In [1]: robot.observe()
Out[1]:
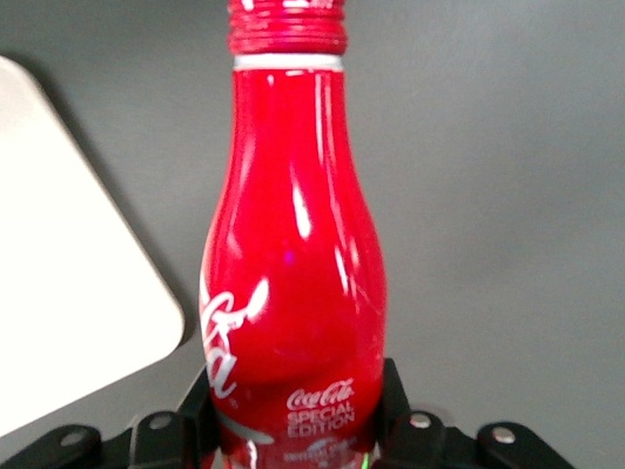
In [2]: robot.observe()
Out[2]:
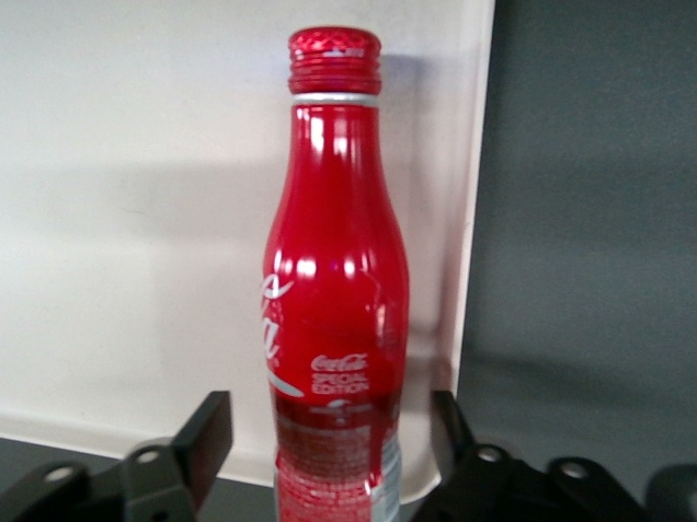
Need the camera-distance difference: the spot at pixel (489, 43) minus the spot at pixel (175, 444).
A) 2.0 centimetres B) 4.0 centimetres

B)

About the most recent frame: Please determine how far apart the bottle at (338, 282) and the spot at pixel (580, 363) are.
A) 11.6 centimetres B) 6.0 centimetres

A)

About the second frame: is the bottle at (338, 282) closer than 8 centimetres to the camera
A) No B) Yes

A)

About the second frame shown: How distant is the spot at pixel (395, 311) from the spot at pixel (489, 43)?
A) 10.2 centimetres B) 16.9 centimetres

A)

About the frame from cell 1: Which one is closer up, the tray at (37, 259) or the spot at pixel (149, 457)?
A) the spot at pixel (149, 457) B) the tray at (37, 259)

A)

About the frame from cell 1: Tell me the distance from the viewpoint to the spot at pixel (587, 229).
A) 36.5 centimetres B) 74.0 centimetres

A)

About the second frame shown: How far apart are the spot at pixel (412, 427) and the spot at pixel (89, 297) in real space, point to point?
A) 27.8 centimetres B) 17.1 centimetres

B)

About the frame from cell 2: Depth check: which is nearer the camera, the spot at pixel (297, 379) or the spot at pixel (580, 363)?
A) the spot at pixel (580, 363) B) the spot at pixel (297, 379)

B)

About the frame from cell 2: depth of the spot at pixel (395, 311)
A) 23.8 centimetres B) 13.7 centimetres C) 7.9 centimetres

B)

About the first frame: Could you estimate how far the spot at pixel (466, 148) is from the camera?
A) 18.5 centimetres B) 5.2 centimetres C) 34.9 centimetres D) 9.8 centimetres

C)

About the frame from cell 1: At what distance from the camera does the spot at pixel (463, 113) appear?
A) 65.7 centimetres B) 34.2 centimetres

B)

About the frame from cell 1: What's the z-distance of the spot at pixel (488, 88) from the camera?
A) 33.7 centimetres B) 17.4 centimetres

A)

